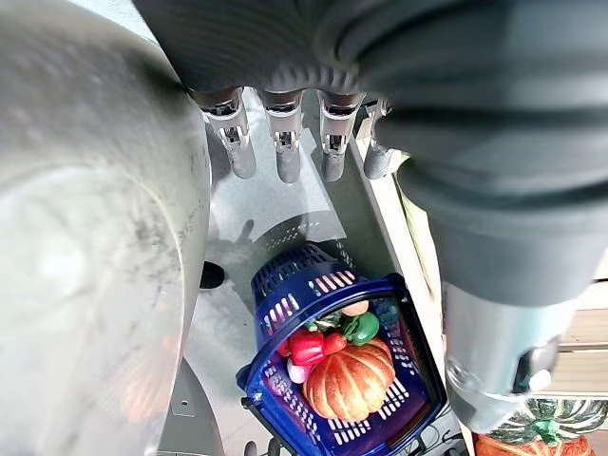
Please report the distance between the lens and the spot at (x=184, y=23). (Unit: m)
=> 0.062 m
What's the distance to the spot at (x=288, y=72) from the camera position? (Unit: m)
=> 0.072 m
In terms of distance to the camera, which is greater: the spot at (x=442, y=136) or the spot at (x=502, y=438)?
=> the spot at (x=502, y=438)
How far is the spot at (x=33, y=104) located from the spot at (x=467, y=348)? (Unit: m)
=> 0.128 m
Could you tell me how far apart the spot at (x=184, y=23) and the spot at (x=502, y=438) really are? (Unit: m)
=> 0.774 m
